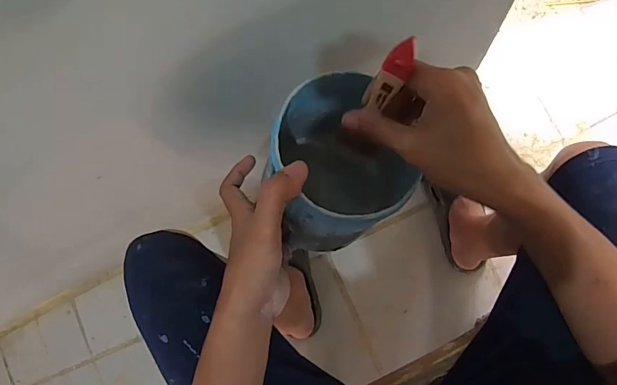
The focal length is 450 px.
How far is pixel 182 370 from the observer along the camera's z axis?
0.392 meters

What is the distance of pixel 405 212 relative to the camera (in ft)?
2.983

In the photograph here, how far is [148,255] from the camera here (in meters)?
0.408

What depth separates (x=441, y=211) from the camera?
2.860ft

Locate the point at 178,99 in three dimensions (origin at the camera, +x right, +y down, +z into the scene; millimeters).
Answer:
(-145, -104, 477)

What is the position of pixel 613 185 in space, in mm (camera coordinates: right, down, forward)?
(291, -13, 358)

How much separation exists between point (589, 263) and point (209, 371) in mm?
328

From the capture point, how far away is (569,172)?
38.6 cm

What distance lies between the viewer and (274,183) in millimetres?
339

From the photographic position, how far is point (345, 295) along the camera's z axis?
0.894 meters

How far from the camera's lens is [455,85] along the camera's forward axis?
11.73 inches

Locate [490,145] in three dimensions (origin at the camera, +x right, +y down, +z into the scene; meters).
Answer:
(0.127, -0.035, 0.297)

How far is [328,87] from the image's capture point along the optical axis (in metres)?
0.409
